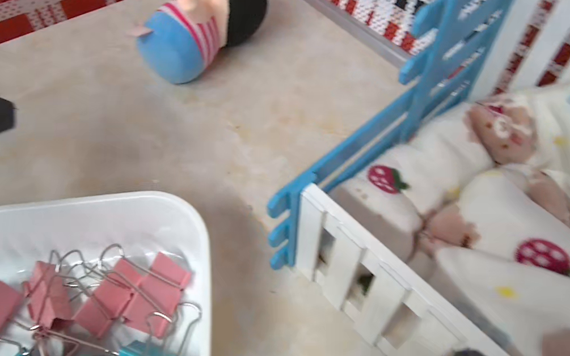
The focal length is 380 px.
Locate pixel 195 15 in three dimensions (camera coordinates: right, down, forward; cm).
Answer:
(-9.6, -16.4, 40.5)

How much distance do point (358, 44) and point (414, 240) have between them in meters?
0.30

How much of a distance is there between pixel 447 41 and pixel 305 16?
31.2cm

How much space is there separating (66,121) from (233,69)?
203 millimetres

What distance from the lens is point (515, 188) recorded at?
309 millimetres

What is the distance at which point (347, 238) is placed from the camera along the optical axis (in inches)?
8.99

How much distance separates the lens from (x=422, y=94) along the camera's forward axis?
313 millimetres

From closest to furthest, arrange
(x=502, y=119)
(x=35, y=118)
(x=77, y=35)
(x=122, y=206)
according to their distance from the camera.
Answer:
(x=122, y=206)
(x=502, y=119)
(x=35, y=118)
(x=77, y=35)

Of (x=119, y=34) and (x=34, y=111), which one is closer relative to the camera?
(x=34, y=111)

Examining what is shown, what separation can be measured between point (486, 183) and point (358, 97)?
0.18m

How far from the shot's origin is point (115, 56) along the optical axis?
0.49 meters

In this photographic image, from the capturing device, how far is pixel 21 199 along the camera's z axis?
1.181ft

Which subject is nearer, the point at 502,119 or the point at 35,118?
the point at 502,119

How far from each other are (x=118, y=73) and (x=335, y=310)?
0.37 meters

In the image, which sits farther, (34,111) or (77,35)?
(77,35)

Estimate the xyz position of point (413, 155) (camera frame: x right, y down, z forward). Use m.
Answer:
(0.109, -0.018, 0.328)

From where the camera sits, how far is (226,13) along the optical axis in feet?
1.41

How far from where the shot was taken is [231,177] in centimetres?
38.0

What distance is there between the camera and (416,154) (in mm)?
329

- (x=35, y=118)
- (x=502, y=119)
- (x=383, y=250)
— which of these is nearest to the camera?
(x=383, y=250)

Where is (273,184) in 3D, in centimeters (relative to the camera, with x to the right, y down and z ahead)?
(-1.1, 0.6, 37.6)

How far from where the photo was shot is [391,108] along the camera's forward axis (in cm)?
29.6

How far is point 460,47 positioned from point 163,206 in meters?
0.28
